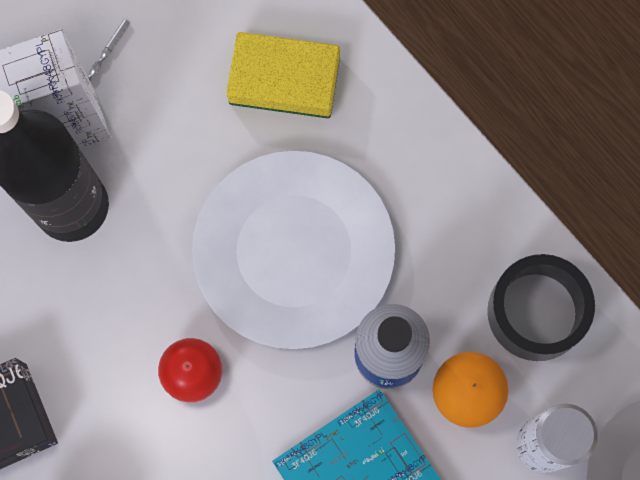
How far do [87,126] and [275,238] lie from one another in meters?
0.214

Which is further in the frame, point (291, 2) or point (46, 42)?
point (291, 2)

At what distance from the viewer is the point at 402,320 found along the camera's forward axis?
1.136m

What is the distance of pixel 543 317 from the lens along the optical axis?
127.3cm

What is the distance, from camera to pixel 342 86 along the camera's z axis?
1329 mm

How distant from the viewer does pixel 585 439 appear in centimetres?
111.4

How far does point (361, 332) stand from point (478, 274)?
0.172m

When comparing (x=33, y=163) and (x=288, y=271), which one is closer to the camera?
(x=33, y=163)

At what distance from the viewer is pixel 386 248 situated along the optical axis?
127.6 cm

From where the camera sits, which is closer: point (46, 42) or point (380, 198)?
point (46, 42)

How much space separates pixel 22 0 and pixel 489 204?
0.528 meters

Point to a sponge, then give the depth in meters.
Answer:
(283, 75), 1.299 meters

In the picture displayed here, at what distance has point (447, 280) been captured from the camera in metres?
1.283

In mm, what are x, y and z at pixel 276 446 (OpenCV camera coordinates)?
(-42, 198, 1248)

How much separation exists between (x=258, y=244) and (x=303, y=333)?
0.333 ft

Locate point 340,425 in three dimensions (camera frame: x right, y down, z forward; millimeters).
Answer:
(20, 177, 1237)

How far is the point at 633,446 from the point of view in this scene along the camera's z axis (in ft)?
4.067

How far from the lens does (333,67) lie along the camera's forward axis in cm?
130.0
